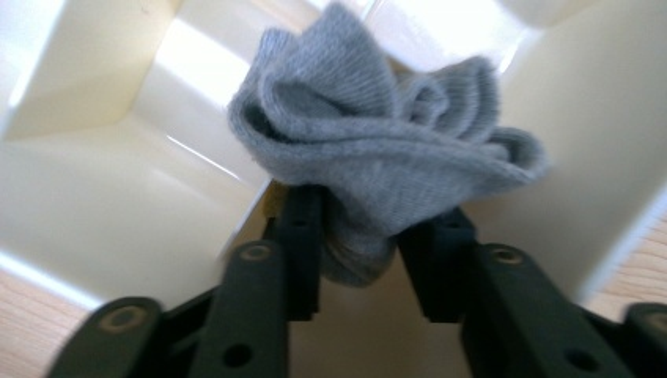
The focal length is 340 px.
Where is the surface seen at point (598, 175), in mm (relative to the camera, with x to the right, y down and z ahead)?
(54, -3, 69)

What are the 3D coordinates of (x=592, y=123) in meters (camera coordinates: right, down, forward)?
(0.060, -0.015, 0.078)

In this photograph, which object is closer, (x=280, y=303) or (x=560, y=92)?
(x=280, y=303)

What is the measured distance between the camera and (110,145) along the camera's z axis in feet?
0.341

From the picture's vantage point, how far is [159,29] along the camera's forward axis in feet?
0.364

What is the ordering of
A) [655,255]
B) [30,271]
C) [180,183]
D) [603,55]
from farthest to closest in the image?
[655,255] → [180,183] → [603,55] → [30,271]

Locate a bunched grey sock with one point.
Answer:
(378,148)

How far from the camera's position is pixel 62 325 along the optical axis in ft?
0.478

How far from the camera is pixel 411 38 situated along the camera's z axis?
4.68 inches

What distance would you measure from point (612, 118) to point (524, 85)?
0.147ft

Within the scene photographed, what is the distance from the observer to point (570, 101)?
8.9 centimetres

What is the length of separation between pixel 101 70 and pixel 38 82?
0.020 m

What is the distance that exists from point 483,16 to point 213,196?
11.2 centimetres

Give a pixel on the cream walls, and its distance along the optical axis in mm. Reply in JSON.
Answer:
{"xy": [95, 181], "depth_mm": 85}

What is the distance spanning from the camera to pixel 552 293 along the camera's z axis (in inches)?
2.31

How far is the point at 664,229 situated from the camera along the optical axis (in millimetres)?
141

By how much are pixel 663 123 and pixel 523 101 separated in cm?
5.0

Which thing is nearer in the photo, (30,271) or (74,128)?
(30,271)

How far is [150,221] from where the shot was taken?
86 mm
